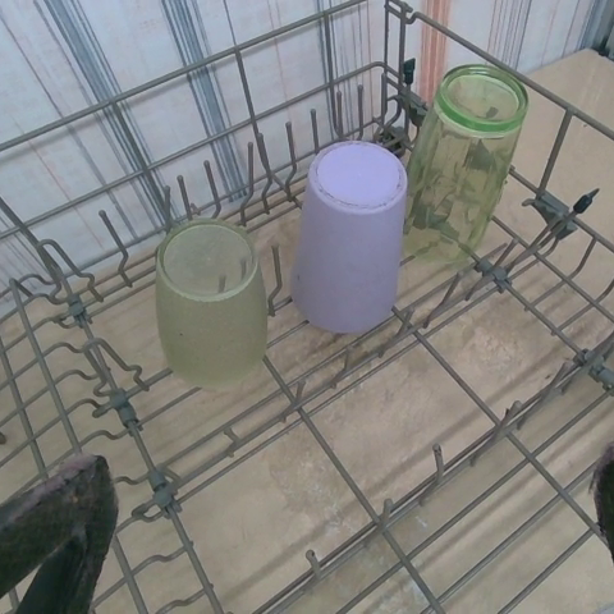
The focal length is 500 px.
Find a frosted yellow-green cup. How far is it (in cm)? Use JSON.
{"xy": [212, 312], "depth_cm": 28.8}
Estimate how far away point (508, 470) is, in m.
0.37
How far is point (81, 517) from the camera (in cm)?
8.4
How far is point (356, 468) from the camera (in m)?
0.37
